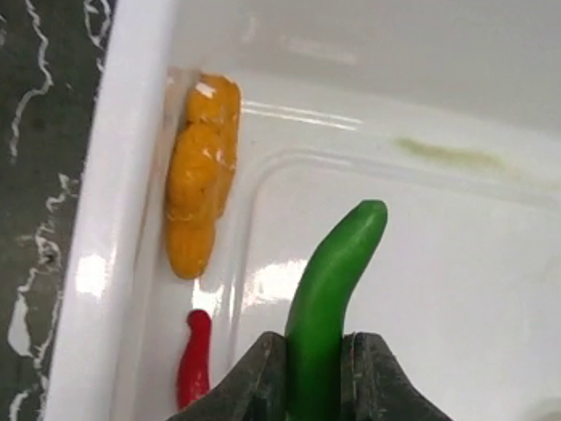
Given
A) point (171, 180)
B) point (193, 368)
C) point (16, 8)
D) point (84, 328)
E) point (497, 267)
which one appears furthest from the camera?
point (497, 267)

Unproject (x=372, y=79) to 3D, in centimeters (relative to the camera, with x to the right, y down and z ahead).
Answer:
(4.5, -6.3, 33.9)

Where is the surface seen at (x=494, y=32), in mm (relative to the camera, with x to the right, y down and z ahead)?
(88, -73, 284)

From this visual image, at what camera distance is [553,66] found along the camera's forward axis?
30.2cm

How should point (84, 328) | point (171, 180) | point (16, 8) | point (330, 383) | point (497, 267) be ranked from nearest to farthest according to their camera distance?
1. point (330, 383)
2. point (84, 328)
3. point (171, 180)
4. point (16, 8)
5. point (497, 267)

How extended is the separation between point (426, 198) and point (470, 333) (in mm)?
75

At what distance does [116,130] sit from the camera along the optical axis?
0.643 feet

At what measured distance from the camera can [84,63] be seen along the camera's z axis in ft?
1.127

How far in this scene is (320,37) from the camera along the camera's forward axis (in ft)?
1.002

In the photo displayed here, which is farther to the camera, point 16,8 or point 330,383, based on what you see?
point 16,8

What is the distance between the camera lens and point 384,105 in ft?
1.177

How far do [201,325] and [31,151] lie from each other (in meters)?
0.110

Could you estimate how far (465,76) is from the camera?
12.68 inches

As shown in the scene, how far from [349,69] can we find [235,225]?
0.092 m

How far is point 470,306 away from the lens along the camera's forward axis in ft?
1.180

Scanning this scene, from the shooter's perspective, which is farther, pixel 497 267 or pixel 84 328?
pixel 497 267

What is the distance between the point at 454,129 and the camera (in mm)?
369

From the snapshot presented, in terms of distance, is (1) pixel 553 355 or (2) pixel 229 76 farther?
(1) pixel 553 355

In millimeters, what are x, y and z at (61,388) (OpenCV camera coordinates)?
(-56, 46, 184)

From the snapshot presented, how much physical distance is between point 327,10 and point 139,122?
0.379 feet

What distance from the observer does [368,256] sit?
0.138m

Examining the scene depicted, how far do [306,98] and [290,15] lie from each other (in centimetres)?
7.1

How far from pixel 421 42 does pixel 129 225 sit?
16.4 centimetres
